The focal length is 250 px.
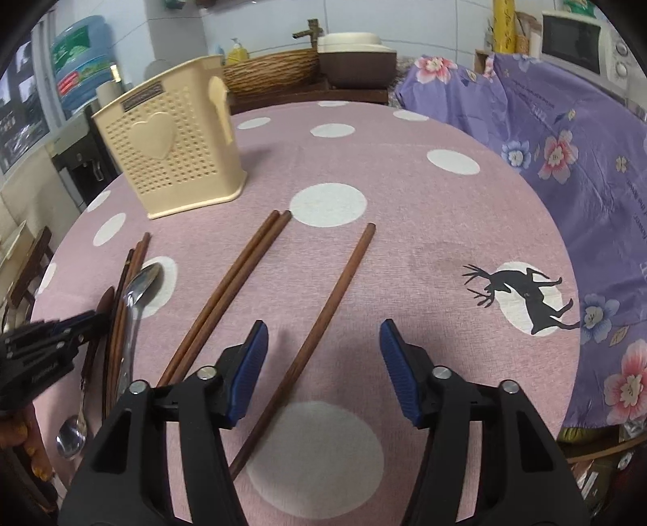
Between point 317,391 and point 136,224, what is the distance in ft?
0.970

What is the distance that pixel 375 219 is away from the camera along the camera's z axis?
206mm

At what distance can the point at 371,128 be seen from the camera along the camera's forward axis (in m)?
0.354

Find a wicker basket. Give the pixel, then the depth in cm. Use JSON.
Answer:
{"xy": [271, 68], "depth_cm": 58.8}

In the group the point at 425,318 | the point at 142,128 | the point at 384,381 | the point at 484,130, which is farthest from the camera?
the point at 484,130

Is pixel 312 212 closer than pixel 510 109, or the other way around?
pixel 312 212

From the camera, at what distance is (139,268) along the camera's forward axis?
196mm

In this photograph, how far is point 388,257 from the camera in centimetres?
17.7

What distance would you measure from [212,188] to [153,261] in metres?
0.098

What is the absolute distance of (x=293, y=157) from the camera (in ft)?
0.994

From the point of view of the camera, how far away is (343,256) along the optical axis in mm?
182

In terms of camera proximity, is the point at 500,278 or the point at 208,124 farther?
the point at 208,124

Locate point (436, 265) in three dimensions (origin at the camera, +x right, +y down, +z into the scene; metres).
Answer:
(0.081, 0.003, 0.168)

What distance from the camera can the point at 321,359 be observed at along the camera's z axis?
134 mm

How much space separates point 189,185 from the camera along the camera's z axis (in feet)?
0.752

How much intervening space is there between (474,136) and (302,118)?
19.14 inches

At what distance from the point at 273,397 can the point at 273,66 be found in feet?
2.723

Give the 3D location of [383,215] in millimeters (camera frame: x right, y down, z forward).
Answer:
(52, -39, 209)

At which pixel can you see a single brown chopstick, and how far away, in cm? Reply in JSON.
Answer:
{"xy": [344, 275], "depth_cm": 16.7}
